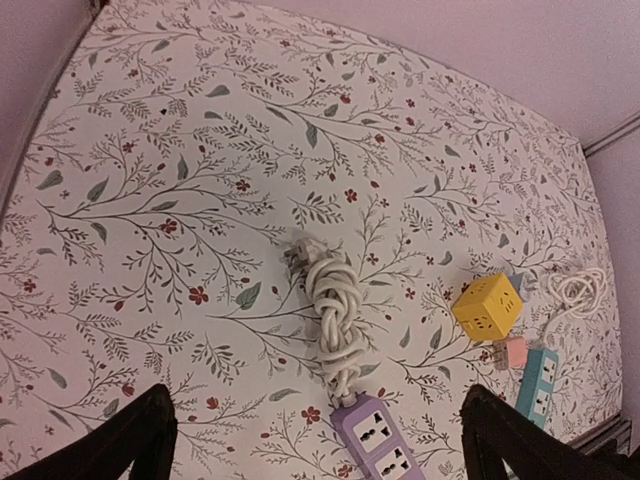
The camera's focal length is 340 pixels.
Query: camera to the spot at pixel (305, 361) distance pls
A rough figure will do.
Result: Approx. 0.33 m.
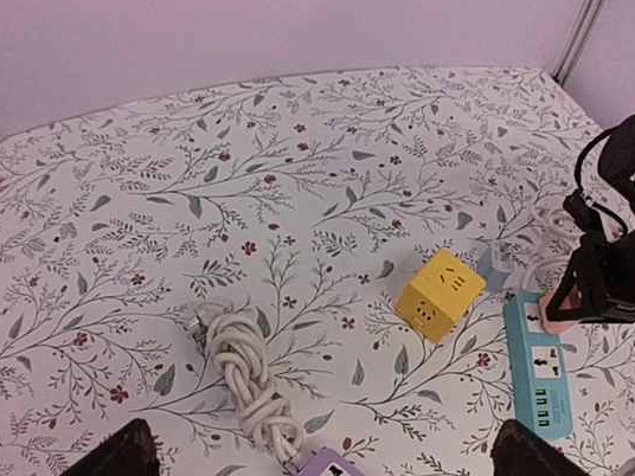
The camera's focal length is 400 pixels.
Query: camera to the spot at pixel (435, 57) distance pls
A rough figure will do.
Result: Approx. 0.69 m.
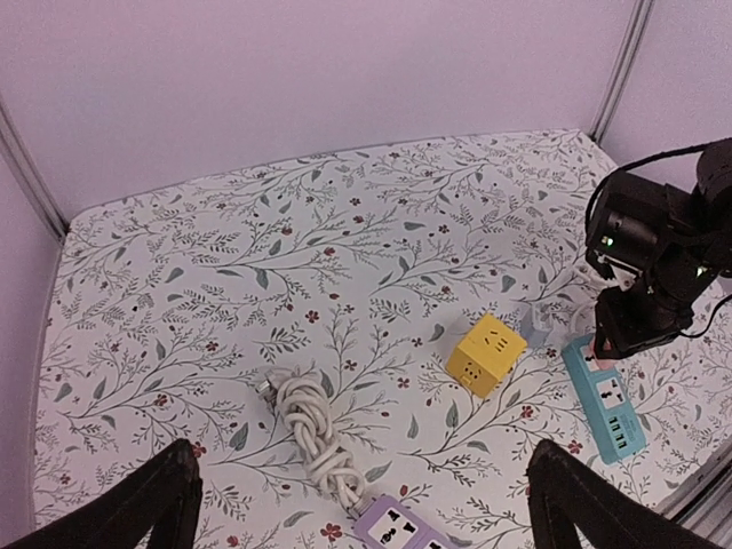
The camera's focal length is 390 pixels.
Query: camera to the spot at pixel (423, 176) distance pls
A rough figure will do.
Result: Approx. 0.64 m.
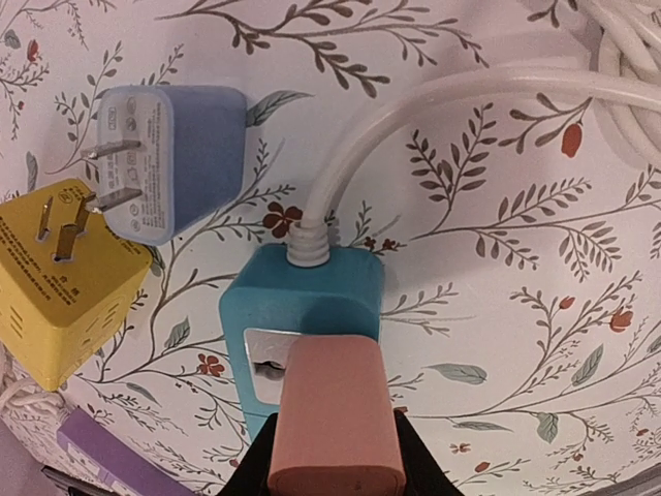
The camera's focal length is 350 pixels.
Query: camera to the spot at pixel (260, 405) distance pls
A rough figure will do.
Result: Approx. 0.12 m.
